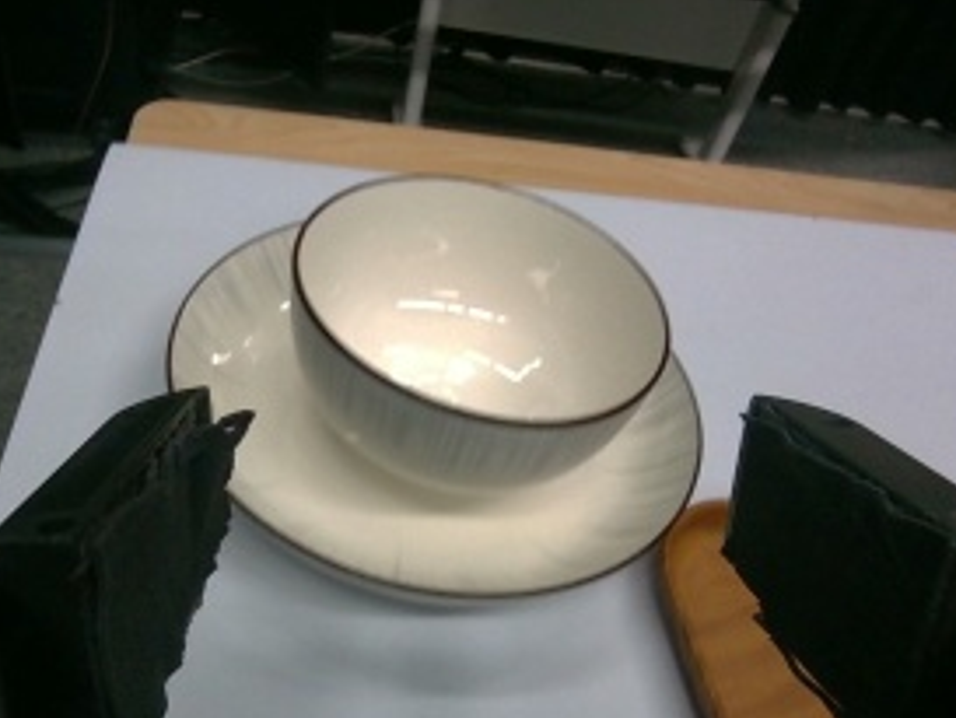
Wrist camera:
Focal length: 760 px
For the bowl, the width is 0.11 m.
Relative to the camera, the plate sits at a depth of 0.24 m.
The direct distance between the plate located at [513, 544] and the bowl located at [453, 250] works out to 0.11 m.
